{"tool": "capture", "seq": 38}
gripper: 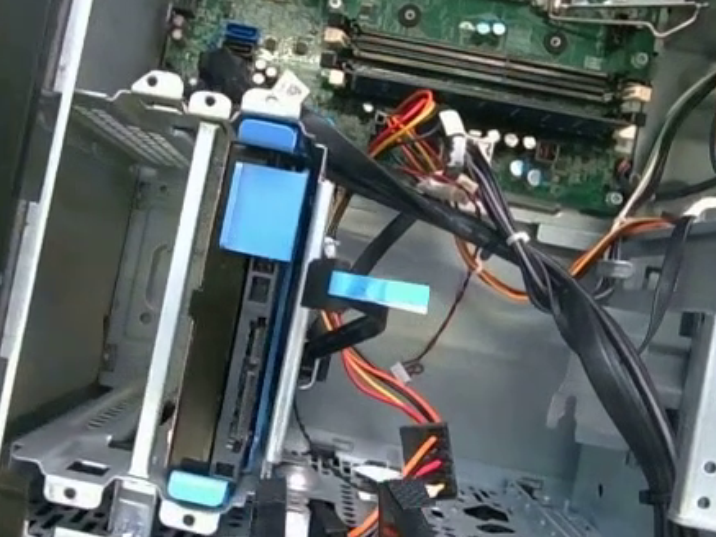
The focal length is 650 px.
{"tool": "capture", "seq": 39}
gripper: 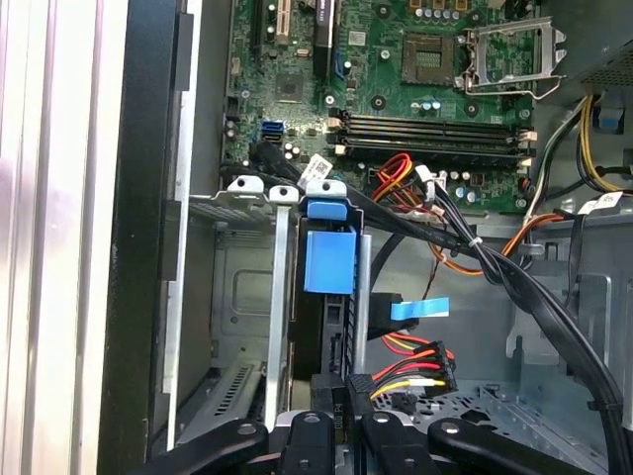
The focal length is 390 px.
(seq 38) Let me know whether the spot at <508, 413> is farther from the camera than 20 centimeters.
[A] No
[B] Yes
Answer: [B]
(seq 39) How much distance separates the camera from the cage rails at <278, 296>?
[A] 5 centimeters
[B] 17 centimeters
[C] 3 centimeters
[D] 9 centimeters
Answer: [B]
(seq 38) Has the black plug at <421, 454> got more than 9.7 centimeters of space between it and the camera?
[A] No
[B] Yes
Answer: [B]
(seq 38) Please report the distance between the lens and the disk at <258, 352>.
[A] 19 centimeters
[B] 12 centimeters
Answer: [A]
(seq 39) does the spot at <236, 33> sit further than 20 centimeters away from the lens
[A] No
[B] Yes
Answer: [B]
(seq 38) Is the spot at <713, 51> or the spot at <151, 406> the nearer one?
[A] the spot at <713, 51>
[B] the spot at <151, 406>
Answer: [B]
